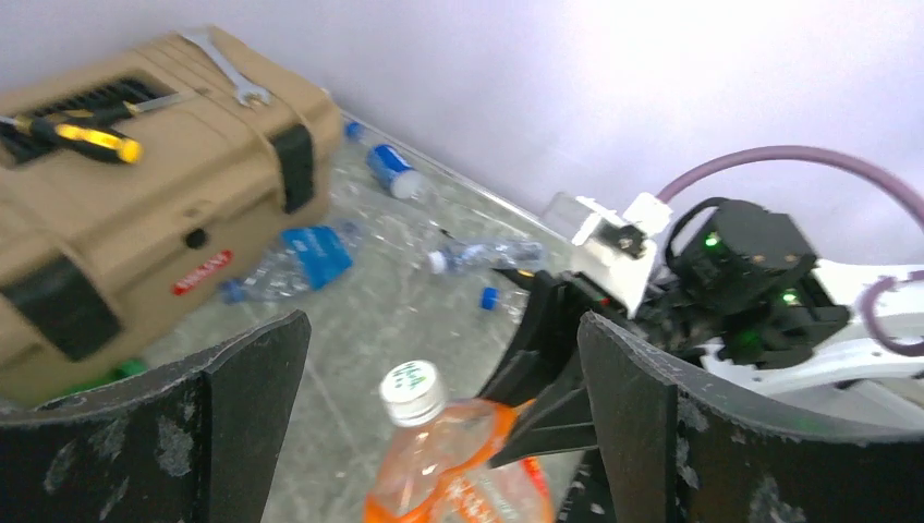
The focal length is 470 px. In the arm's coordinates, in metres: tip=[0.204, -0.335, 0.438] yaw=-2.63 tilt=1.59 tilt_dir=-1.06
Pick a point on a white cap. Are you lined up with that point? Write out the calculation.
White cap: pixel (412, 391)
Spot straight below the gripper: (399, 454)
Gap right in the picture ≈ 0.000 m
Gap up in the picture ≈ 0.019 m
Picture right, in the arm's axes = (cos(yaw), sin(yaw)) = (cos(-2.63), sin(-2.63)) = (-0.872, -0.490)
Picture up, in the arm's axes = (-sin(yaw), cos(yaw)) = (0.490, -0.872)
Move = gap right · picture right + gap up · picture up = 0.000 · (-0.872, -0.490) + 0.019 · (0.490, -0.872) = (0.009, -0.017) m
Goal = tip + move = (0.204, -0.335) + (0.009, -0.017) = (0.213, -0.352) m
Length of the move = √(0.009² + (-0.017)²) = 0.019 m
Lined up (within 0.02 m)? 0.019 < 0.02, so yes
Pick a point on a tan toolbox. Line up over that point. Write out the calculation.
Tan toolbox: pixel (126, 236)
Spot straight below the gripper: (399, 454)
Gap right in the picture ≈ -0.255 m
Gap up in the picture ≈ 0.204 m
Picture right, in the arm's axes = (cos(yaw), sin(yaw)) = (cos(-2.63), sin(-2.63)) = (-0.872, -0.490)
Picture up, in the arm's axes = (-sin(yaw), cos(yaw)) = (0.490, -0.872)
Move = gap right · picture right + gap up · picture up = -0.255 · (-0.872, -0.490) + 0.204 · (0.490, -0.872) = (0.322, -0.053) m
Goal = tip + move = (0.204, -0.335) + (0.322, -0.053) = (0.526, -0.388) m
Length of the move = √(0.322² + (-0.053)²) = 0.326 m
Lined up before moving (within 0.02 m)? 0.326 ≥ 0.02, so no
